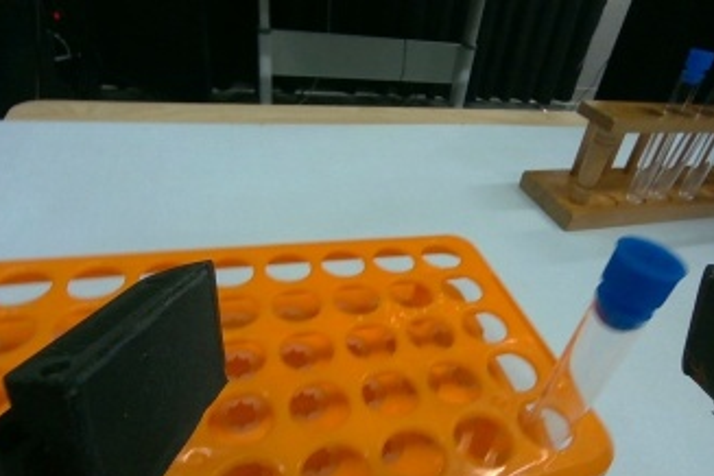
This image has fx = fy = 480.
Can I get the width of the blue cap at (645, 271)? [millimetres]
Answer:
14 millimetres.
